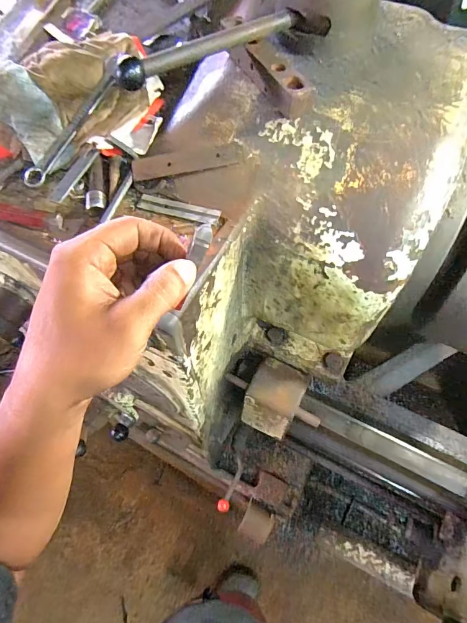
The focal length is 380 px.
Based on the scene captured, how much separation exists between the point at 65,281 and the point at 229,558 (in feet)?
4.536

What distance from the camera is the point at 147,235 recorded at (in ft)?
0.747

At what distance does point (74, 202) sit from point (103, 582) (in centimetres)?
128.2

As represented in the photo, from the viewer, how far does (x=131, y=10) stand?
0.526 m

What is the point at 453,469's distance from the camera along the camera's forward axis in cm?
55.9

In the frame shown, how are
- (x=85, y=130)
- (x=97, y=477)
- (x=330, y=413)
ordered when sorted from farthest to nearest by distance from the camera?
(x=97, y=477) → (x=330, y=413) → (x=85, y=130)

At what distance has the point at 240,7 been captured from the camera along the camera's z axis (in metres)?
0.498

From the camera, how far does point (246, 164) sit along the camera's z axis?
388 millimetres

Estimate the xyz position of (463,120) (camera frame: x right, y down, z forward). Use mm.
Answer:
(220, -183, 371)

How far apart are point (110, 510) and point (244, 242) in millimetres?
1273

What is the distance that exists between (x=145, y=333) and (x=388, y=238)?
0.258 meters

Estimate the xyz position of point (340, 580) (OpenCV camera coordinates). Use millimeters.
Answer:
(340, 862, 1203)

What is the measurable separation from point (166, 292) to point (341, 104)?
29.8 cm

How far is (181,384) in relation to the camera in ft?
1.443

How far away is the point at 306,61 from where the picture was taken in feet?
1.386

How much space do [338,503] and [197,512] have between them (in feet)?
1.621

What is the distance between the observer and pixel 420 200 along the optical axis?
350mm

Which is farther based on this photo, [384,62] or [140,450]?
[140,450]

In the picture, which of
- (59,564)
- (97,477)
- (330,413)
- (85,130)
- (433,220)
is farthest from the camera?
(97,477)

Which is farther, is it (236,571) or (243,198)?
(236,571)

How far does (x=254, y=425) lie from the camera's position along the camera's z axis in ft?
2.099

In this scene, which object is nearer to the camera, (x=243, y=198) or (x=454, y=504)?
(x=243, y=198)

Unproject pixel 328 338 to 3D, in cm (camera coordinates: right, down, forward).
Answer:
(12.2, 3.5, 48.8)
